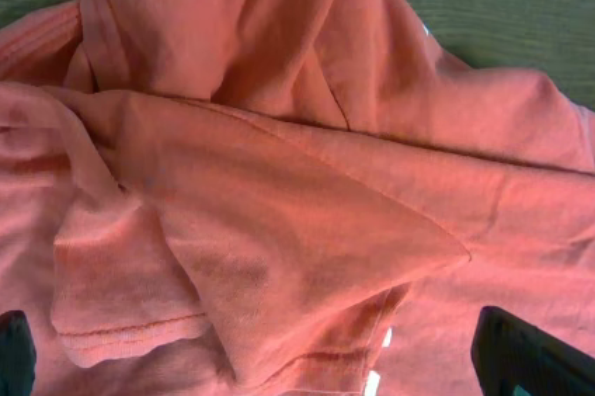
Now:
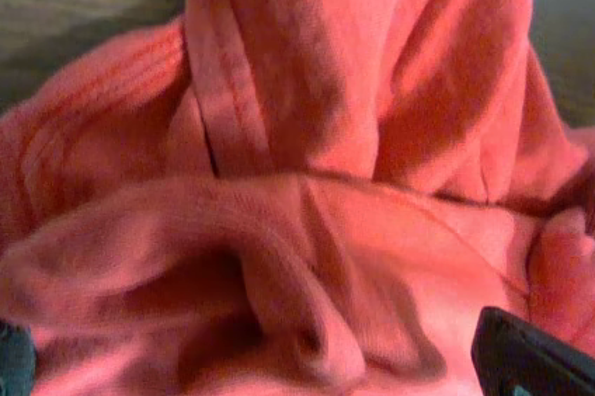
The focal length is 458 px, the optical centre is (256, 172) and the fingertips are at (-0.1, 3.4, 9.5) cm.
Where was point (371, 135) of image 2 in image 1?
[197, 69]
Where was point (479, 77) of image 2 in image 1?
[297, 24]
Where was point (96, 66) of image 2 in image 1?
[15, 32]
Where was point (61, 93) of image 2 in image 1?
out of view
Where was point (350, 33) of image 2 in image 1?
out of view
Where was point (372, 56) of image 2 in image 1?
[180, 12]
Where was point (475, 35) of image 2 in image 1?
out of view
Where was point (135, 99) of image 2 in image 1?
[44, 50]
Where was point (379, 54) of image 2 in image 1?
[214, 10]
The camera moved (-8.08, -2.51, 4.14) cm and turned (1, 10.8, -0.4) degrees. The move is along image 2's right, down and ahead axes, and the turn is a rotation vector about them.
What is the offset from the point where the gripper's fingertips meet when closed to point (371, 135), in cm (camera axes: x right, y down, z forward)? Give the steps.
Match in image 1: (197, 69)
Lens distortion: small
Corrected for the turn = (197, 69) rotated by (-1, -10.8, 0.4) degrees = (107, 72)
Shift in x = 107 - 371 = -264 px
Pixels from centre = 107 - 256 = -149 px
Depth = (focal length × move right - pixels from centre × move ahead) / shift = (458 × (-8.08) - (-149) × 4.14) / (-264) = (-3700.64 - (-616.86)) / (-264) = -3083.78 / (-264) = 11.7 cm
Right of the camera = (x - centre x) × depth / focal length = (371 - 256) × 11.7 / 458 = 2.9 cm
Down from the camera = (y - centre y) × depth / focal length = (135 - 172) × 11.7 / 458 = -0.9 cm
From the fingertips = (right, down, depth) - fingertips = (2.9, -0.9, 11.7) - (-0.1, 3.4, 9.5) = (3.0, -4.3, 2.2) cm
Between the fingers? no
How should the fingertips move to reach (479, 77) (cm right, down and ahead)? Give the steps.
Match in image 1: (297, 24)
Lens distortion: small
Corrected for the turn = (297, 24) rotated by (-1, -10.8, 0.4) degrees = (211, 33)
Shift in x = 211 - 479 = -268 px
Pixels from centre = 211 - 256 = -45 px
Depth = (focal length × move right - pixels from centre × move ahead) / shift = (458 × (-8.08) - (-45) × 4.14) / (-268) = (-3700.64 - (-186.3)) / (-268) = -3514.34 / (-268) = 13.1 cm
Right of the camera = (x - centre x) × depth / focal length = (479 - 256) × 13.1 / 458 = 6.4 cm
Down from the camera = (y - centre y) × depth / focal length = (77 - 172) × 13.1 / 458 = -2.7 cm
From the fingertips = (right, down, depth) - fingertips = (6.4, -2.7, 13.1) - (-0.1, 3.4, 9.5) = (6.5, -6.1, 3.6) cm
Between the fingers? no
